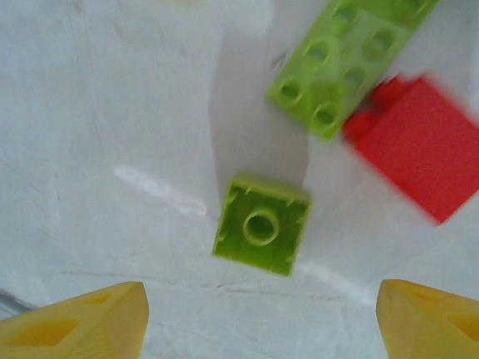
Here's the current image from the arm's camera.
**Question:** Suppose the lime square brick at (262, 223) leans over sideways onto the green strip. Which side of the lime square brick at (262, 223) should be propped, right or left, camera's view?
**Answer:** right

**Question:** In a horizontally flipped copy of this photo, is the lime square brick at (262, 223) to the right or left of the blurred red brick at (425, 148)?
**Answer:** right

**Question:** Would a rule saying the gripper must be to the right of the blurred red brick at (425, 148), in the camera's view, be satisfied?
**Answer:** no

